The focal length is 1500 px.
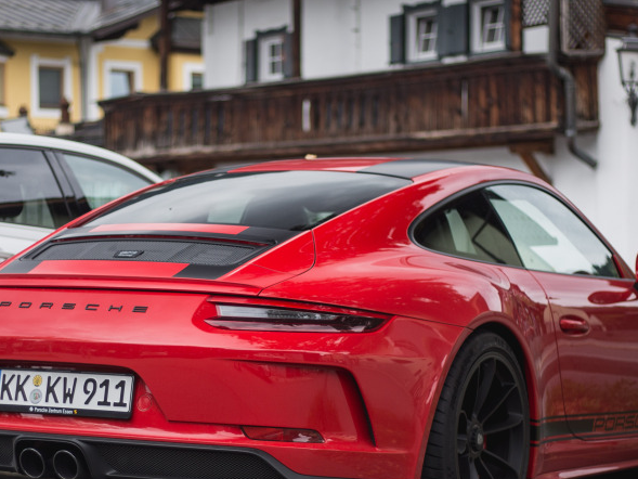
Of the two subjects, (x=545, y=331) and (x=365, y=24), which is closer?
(x=545, y=331)

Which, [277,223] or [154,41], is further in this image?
[154,41]

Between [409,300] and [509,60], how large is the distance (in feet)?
53.9

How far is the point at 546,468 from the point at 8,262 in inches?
83.6

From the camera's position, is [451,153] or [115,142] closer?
[451,153]

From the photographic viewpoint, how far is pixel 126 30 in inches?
1674

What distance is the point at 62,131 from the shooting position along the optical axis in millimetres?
39386

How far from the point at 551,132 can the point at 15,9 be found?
2617 centimetres

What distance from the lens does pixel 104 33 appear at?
4223cm

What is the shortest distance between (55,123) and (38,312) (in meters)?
38.2

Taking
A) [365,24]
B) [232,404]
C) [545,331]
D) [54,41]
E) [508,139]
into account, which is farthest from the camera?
[54,41]

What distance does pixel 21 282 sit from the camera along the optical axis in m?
5.10

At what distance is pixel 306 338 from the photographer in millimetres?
4628

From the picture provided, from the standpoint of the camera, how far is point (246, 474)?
4583mm

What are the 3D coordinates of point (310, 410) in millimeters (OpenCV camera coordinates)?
(-27, 525, 4612)

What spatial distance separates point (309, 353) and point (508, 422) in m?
1.06

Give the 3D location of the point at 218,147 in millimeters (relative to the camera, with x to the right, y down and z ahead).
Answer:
(-1689, -1534, 25201)

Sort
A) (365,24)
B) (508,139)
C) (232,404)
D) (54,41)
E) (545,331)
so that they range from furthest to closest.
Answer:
1. (54,41)
2. (365,24)
3. (508,139)
4. (545,331)
5. (232,404)

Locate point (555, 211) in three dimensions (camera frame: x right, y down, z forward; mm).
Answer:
(994, -116, 6344)

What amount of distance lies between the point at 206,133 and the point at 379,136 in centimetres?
410

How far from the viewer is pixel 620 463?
20.5ft

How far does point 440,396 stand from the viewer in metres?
4.90

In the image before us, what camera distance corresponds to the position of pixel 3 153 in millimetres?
7366
